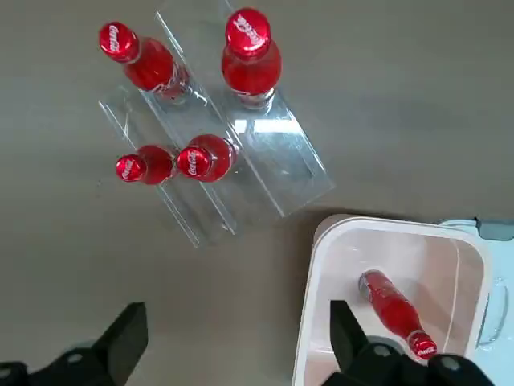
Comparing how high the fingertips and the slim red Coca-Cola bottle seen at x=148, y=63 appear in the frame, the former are lower.
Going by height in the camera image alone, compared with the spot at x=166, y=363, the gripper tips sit higher.
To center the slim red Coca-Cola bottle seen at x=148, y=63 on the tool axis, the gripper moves 9.5 cm to the left and 16.1 cm up.
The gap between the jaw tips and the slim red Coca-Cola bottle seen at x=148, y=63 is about 24.3 cm.
